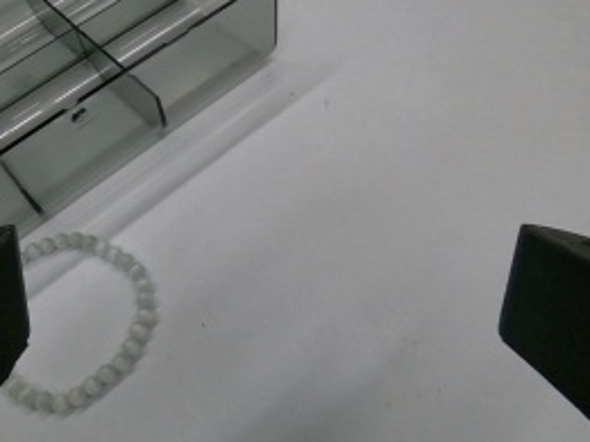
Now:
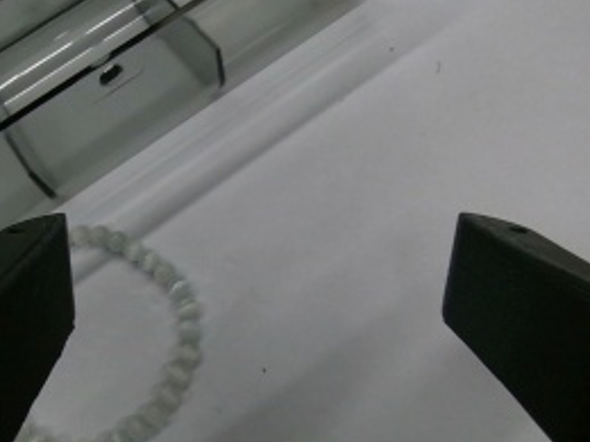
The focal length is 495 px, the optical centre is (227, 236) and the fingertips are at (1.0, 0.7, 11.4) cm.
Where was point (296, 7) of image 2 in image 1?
[220, 69]
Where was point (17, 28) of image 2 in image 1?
[9, 96]
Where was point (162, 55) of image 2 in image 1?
[118, 106]
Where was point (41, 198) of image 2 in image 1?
[31, 215]
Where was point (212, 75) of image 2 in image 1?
[156, 118]
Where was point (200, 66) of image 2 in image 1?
[148, 113]
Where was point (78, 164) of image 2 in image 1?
[60, 189]
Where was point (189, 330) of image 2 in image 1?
[146, 300]
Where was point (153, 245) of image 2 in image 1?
[117, 243]
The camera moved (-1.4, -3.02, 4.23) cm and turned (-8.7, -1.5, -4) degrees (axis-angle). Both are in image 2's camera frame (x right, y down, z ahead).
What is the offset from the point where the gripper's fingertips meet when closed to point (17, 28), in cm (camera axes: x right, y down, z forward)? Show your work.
Match in image 1: (9, 96)
Lens distortion: small
Corrected for the turn = (9, 96) rotated by (8.7, 1.5, 4) degrees = (25, -3)
Shift in y = -3 - 28 = -31 px
Pixels from centre = -3 - 236 = -239 px
Depth = (focal length * move down - pixels from centre * move ahead) / shift = (495 * (-3.02) - (-239) * 4.23) / (-31) = (-1494.9 - (-1010.97)) / (-31) = -483.93 / (-31) = 15.6 cm
Right of the camera ~ -6.7 cm
Down from the camera ~ -6.6 cm
From the fingertips = (right, down, depth) - fingertips = (-6.7, -6.6, 15.6) - (1.0, 0.7, 11.4) = (-7.7, -7.3, 4.2) cm
Is that point where the fingertips would close? no
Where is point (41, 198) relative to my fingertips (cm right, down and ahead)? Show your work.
Match in image 1: (31, 215)
Lens distortion: small
Corrected for the turn = (31, 215) rotated by (8.7, 1.5, 4) degrees = (47, 126)
Shift in y = 126 - 198 = -72 px
Pixels from centre = 126 - 236 = -110 px
Depth = (focal length * move down - pixels from centre * move ahead) / shift = (495 * (-3.02) - (-110) * 4.23) / (-72) = (-1494.9 - (-465.3)) / (-72) = -1029.6 / (-72) = 14.3 cm
Right of the camera = (x - centre x) * depth / focal length = (41 - 227) * 14.3 / 495 = -5.4 cm
Down from the camera = (y - centre y) * depth / focal length = (198 - 236) * 14.3 / 495 = -1.1 cm
From the fingertips = (right, down, depth) - fingertips = (-5.4, -1.1, 14.3) - (1.0, 0.7, 11.4) = (-6.4, -1.8, 2.9) cm
Is that point where the fingertips would close? no
